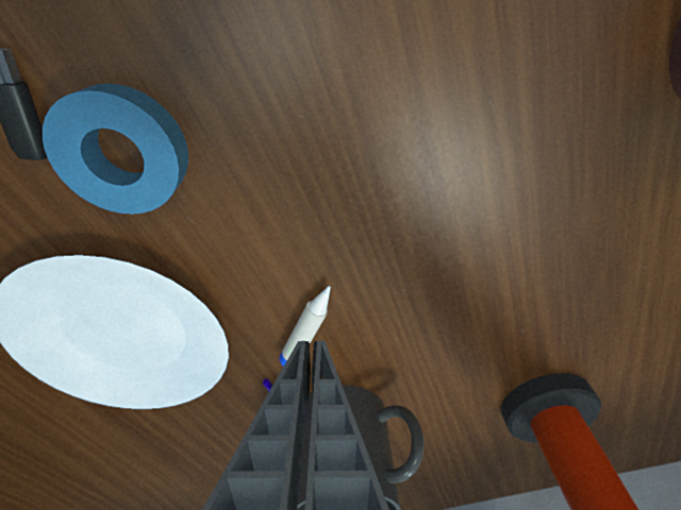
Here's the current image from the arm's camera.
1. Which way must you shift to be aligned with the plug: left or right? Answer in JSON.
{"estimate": "left"}
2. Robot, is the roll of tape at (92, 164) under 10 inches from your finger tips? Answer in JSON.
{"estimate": true}
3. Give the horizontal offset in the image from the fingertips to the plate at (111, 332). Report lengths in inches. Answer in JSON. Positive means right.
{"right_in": -6.6}
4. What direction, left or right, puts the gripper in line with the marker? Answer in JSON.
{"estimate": "left"}
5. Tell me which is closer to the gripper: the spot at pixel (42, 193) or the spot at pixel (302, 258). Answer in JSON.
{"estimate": "spot at pixel (302, 258)"}
